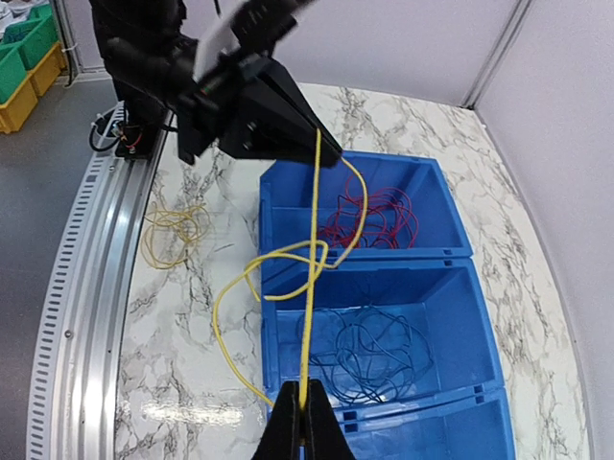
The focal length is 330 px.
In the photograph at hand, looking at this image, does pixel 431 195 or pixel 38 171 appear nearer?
pixel 431 195

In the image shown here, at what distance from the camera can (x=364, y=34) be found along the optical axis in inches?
25.38

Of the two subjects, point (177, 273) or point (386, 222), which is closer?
point (177, 273)

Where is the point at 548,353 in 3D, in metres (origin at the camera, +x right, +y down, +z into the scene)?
(0.409, 0.207, 0.410)

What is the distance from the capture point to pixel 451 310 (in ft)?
1.196

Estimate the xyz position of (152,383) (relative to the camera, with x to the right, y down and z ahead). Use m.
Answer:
(-0.169, 0.180, 0.326)

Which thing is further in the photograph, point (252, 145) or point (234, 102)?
point (252, 145)

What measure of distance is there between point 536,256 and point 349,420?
50.0cm

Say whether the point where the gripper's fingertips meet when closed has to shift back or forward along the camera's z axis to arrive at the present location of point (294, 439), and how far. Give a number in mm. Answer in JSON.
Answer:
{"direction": "back", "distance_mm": 30}

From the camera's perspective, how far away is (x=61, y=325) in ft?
1.114

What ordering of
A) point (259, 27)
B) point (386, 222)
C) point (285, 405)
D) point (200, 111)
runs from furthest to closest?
1. point (386, 222)
2. point (200, 111)
3. point (259, 27)
4. point (285, 405)

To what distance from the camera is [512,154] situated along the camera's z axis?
646 mm

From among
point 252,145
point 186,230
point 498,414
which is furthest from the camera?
point 186,230

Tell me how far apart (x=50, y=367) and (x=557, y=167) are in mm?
901

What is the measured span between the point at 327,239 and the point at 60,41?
0.732 m

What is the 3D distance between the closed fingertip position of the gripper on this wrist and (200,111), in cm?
16.4

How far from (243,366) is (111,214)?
0.956 feet

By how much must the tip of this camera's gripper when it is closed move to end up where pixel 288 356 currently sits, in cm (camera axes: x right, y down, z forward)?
(-1.4, 10.0, 27.4)

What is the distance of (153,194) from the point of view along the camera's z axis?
46.6cm

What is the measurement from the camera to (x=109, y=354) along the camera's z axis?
33.6 cm

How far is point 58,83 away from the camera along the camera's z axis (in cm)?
59.2

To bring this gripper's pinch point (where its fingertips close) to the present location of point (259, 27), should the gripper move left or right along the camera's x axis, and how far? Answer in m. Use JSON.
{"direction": "left", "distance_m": 0.022}

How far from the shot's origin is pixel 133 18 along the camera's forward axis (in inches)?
6.75

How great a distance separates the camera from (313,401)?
0.258 feet

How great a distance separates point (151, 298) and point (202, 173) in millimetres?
212

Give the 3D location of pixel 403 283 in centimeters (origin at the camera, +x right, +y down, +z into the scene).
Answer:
(11.9, 6.4, 36.3)

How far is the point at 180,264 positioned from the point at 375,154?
29.0 cm
